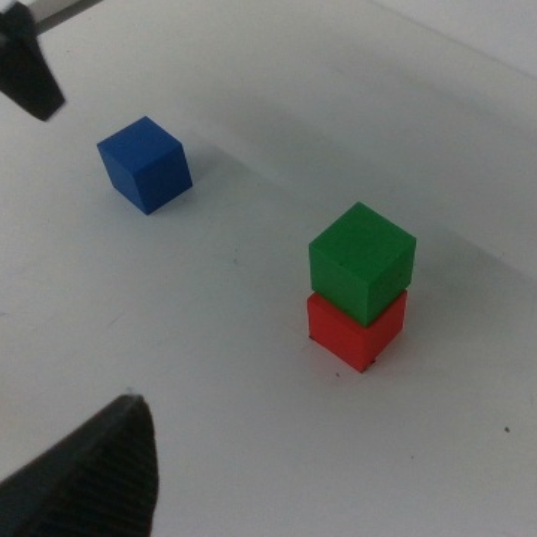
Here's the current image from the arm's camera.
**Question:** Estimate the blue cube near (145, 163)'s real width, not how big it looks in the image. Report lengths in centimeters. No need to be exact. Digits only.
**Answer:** 7

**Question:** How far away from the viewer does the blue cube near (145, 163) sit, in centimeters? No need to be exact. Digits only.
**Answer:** 54

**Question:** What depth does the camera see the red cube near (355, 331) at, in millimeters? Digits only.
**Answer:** 441

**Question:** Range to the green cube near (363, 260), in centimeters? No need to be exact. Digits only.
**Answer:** 41

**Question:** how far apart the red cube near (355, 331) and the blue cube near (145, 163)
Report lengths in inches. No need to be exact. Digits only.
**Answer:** 9

